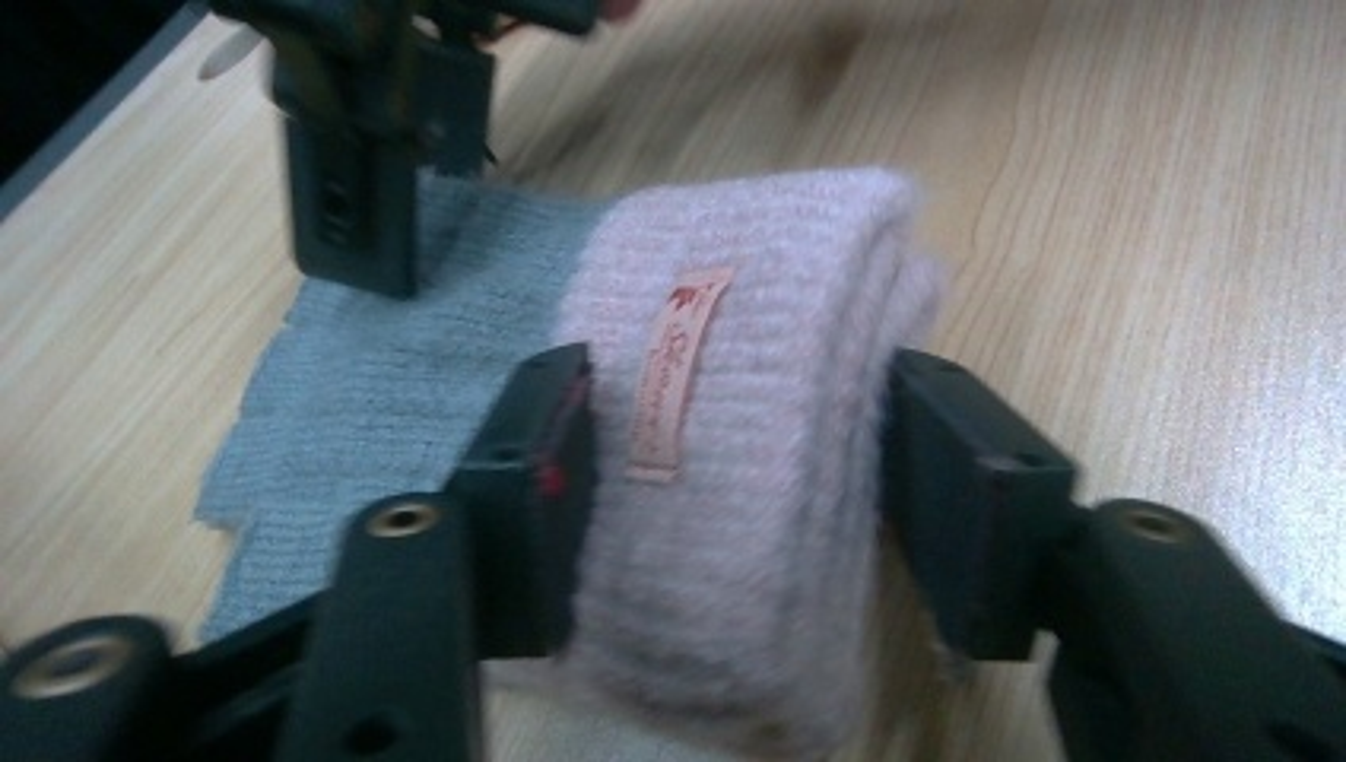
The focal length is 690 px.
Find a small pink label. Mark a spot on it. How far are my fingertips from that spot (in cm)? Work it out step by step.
Where the fingertips would meet: pixel (731, 427), depth ~ 11.4 cm
Small pink label: pixel (680, 376), depth ~ 9.1 cm
Ahead = object depth - fingertip depth = 9.1 - 11.4 = -2.3 cm
Right of the fingertips ~ -0.9 cm
Down from the fingertips ~ -0.8 cm
Distance = sqrt(ahead**2 + right**2 + down**2) = sqrt((-2.3)**2 + (-0.9)**2 + (-0.8)**2) = 2.6 cm
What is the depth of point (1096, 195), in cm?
12.4
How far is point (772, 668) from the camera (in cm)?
7.6
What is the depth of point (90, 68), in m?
1.59
